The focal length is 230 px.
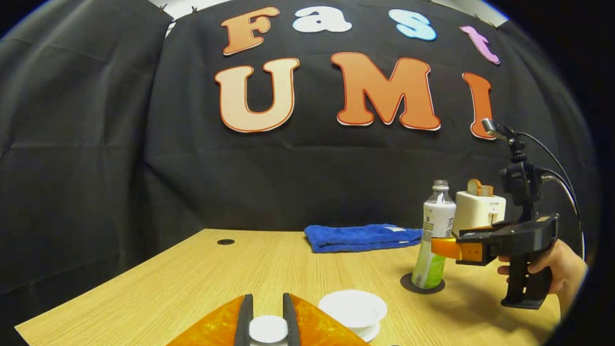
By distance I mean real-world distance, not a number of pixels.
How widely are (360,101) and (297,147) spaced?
28.5 cm

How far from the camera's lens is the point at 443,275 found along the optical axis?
383mm

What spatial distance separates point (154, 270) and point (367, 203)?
2.160ft

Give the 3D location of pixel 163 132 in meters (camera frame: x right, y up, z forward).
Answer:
(-0.563, 0.206, 0.755)

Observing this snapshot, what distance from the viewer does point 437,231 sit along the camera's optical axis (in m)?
0.332

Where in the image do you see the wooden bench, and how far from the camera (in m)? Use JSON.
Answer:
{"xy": [209, 282], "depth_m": 0.365}

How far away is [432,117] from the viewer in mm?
684

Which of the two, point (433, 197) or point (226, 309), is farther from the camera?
point (433, 197)

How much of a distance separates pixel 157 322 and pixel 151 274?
7.60 inches

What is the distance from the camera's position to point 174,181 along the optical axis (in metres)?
0.763

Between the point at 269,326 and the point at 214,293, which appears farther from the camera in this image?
the point at 214,293

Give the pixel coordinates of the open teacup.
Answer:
[352,309]

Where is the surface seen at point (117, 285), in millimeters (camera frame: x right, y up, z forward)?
(-361, -242, 261)

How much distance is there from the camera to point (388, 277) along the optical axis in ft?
1.371

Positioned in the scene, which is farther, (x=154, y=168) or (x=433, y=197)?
(x=154, y=168)

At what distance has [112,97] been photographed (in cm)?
51.6

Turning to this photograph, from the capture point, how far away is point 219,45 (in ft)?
2.545

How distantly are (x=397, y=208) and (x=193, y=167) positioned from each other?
2.464 feet

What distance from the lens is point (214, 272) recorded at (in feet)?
1.368
